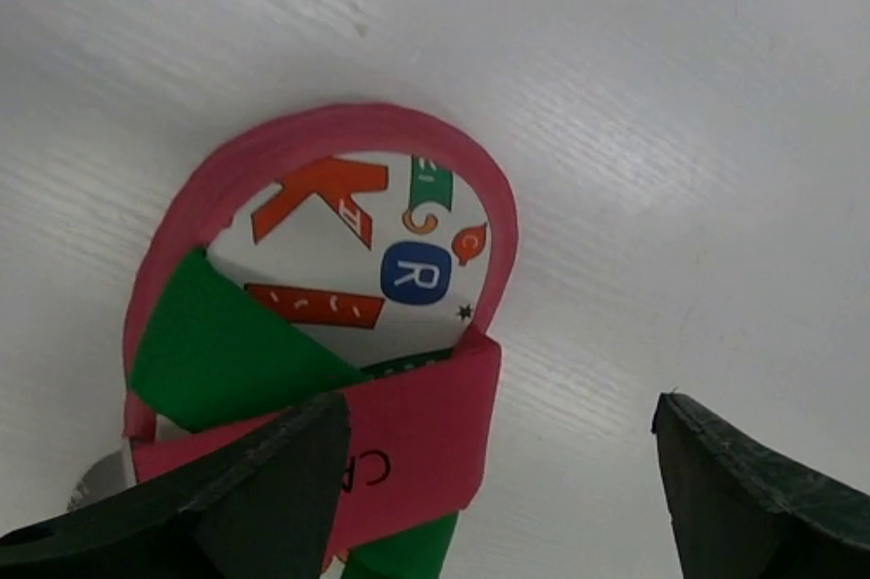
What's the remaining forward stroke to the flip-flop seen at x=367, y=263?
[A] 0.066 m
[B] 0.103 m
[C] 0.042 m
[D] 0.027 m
A
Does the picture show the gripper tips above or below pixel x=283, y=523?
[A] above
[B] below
A
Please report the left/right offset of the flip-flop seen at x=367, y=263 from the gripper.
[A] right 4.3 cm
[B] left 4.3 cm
B
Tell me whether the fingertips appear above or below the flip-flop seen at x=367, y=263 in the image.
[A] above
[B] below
B
